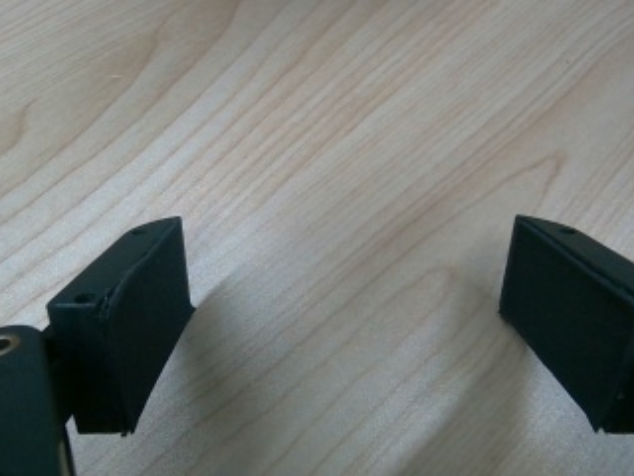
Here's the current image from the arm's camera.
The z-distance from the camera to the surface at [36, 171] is 125 mm.
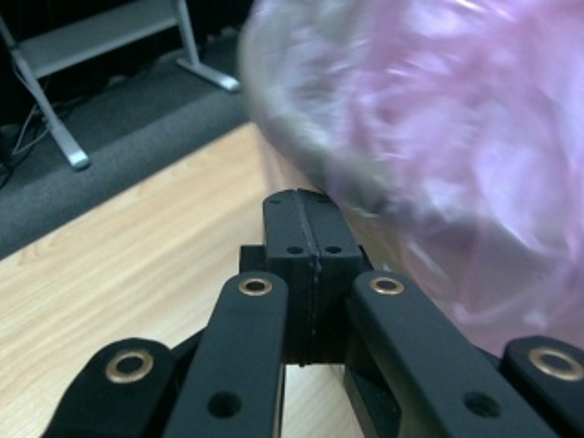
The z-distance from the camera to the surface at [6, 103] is 1562 mm.
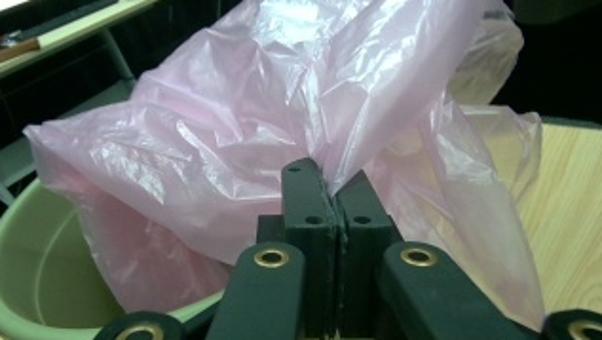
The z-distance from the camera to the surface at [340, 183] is 101 mm.
